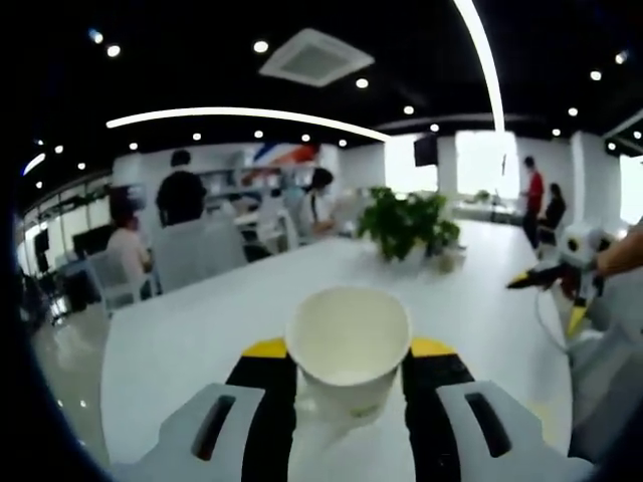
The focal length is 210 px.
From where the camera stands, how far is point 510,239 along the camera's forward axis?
1067 mm

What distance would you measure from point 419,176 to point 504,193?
2460 millimetres

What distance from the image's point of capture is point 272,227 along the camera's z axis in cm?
268.5

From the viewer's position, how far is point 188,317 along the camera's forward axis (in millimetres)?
499

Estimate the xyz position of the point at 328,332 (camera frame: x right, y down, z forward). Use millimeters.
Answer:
(-9, 52, 122)

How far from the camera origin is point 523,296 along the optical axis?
1.566ft

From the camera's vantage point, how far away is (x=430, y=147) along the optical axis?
5.800ft

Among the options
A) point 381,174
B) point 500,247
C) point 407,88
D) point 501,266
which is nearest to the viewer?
point 501,266

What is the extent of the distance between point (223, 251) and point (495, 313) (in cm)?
108.6

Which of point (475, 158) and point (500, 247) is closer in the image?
point (500, 247)

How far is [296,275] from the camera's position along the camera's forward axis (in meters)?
0.801

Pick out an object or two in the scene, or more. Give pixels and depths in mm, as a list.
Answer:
- held cup (347,341): 126 mm
- potted plant (406,223): 644 mm

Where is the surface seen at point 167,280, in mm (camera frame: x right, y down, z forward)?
(-748, 144, 677)

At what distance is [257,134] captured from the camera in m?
4.544

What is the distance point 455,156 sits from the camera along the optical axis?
15.419 ft

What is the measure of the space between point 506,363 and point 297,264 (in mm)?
840

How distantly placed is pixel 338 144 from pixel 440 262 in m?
6.953

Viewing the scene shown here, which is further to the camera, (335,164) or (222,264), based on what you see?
(335,164)
